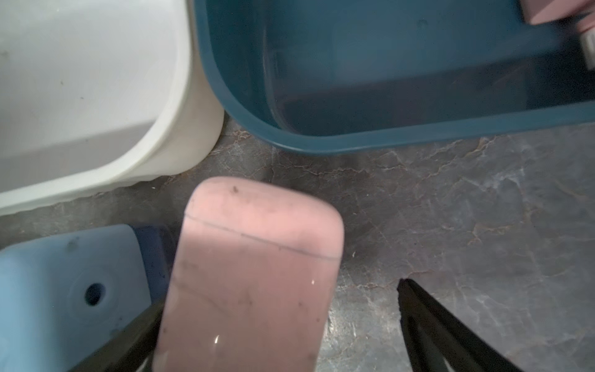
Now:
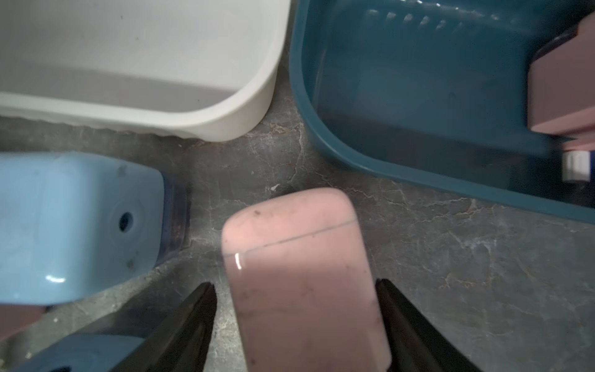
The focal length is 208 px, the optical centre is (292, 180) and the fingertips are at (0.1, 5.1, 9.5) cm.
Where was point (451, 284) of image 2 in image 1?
[481, 236]
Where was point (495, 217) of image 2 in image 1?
[514, 143]
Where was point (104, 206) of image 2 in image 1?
[58, 290]
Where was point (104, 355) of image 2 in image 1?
out of view
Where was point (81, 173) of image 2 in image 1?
[20, 266]
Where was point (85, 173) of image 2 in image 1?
[25, 265]
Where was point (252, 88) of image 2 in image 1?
[171, 108]
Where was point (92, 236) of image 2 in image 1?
[51, 325]
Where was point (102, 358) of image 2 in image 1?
out of view
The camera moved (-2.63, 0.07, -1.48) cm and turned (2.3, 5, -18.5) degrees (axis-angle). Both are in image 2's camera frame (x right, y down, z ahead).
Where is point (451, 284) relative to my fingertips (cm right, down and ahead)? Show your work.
Match in image 1: (481, 236)
Lens distortion: small
Corrected for the turn = (481, 236) rotated by (-2.3, -5, 18.5) degrees = (427, 293)
Disparity in x = 427 − 451 = -24 px
Pixels from centre = 427 − 292 = 135 px
Depth = (focal length × move right − pixels from centre × move ahead) / disparity = (208 × (-2.63) − 135 × (-1.48)) / (-24) = (-547.04 − (-199.8)) / (-24) = -347.24 / (-24) = 14.5 cm
Right of the camera ≈ 11.1 cm
Down from the camera ≈ 6.8 cm
From the fingertips = (right, down, depth) − fingertips = (11.1, 6.8, 14.5) − (0.1, 5.1, 9.5) = (11.0, 1.7, 5.0) cm
Would closing now pinch that exact spot? no
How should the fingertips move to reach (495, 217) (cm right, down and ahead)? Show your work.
Match in image 1: (514, 143)
Lens distortion: small
Corrected for the turn = (514, 143) rotated by (-2.3, -5, 18.5) degrees = (478, 218)
Disparity in x = 478 − 495 = -17 px
Pixels from centre = 478 − 292 = 186 px
Depth = (focal length × move right − pixels from centre × move ahead) / disparity = (208 × (-2.63) − 186 × (-1.48)) / (-17) = (-547.04 − (-275.28)) / (-17) = -271.76 / (-17) = 16.0 cm
Right of the camera = (x − centre x) × depth / focal length = (495 − 292) × 16.0 / 208 = 15.6 cm
Down from the camera = (y − centre y) × depth / focal length = (217 − 180) × 16.0 / 208 = 2.8 cm
From the fingertips = (right, down, depth) − fingertips = (15.6, 2.8, 16.0) − (0.1, 5.1, 9.5) = (15.5, -2.3, 6.5) cm
Would closing now pinch that exact spot? no
